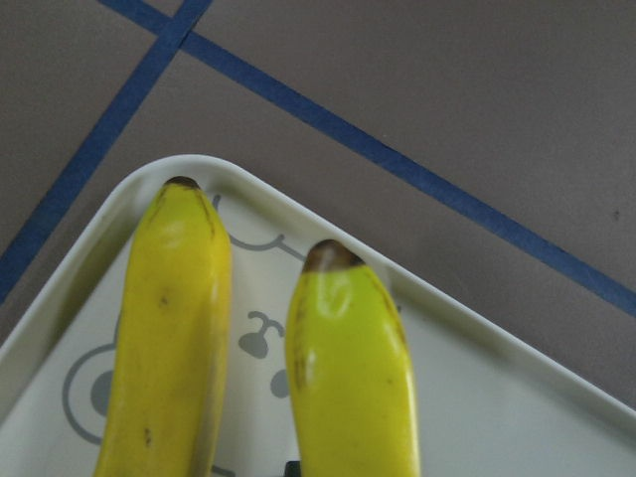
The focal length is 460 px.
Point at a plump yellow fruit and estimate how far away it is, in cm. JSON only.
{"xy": [171, 355], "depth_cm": 13.2}
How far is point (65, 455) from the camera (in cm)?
16.0
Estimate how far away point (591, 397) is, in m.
0.186
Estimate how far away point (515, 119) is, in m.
0.206
